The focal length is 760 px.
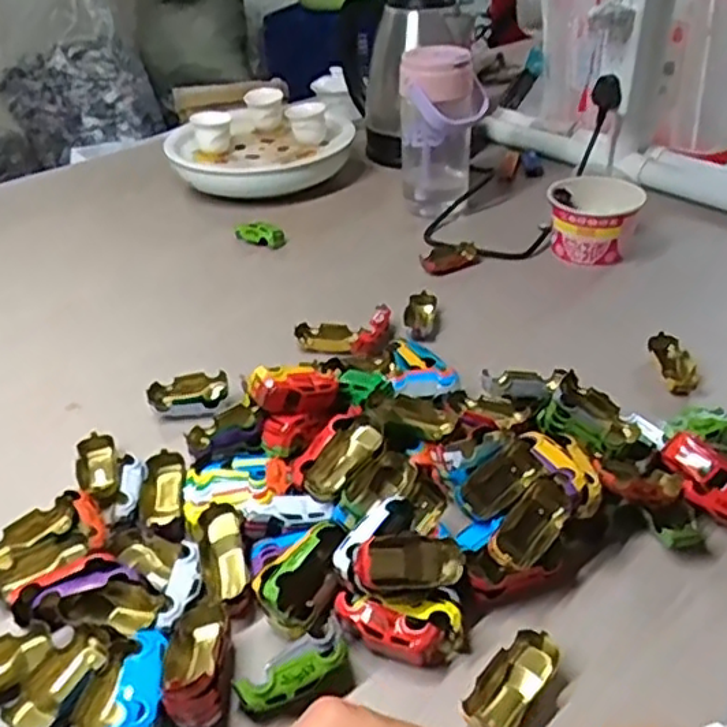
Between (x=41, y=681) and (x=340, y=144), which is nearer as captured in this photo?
(x=41, y=681)

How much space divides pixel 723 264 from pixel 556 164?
292 mm

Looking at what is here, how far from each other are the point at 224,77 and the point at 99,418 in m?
1.917

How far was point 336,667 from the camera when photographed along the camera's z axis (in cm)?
41.1

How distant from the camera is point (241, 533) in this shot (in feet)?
1.593

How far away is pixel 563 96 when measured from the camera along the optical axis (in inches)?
40.19

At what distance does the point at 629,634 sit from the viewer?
45.0 centimetres

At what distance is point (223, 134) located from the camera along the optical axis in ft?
3.246

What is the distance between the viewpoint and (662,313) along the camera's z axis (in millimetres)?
693

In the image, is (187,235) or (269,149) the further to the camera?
(269,149)

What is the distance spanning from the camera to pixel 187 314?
77.0 cm

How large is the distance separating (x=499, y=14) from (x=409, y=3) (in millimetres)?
1074

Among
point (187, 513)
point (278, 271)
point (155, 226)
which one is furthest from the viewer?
point (155, 226)

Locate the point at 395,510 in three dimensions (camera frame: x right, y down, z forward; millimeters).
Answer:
(20, 89, 461)

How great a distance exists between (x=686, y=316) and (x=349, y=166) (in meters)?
0.536

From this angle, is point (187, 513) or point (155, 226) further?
point (155, 226)

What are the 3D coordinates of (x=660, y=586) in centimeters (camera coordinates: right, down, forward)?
(18.0, 13.5, 46.0)

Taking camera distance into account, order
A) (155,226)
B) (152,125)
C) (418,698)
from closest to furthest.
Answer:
(418,698) < (155,226) < (152,125)

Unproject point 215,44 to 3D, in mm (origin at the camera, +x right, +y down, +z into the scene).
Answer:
(-453, -974, 2318)

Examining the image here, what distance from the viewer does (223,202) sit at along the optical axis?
97.6 cm

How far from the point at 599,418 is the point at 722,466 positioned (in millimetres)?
87

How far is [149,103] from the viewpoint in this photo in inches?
91.07

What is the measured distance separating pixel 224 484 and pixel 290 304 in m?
0.303
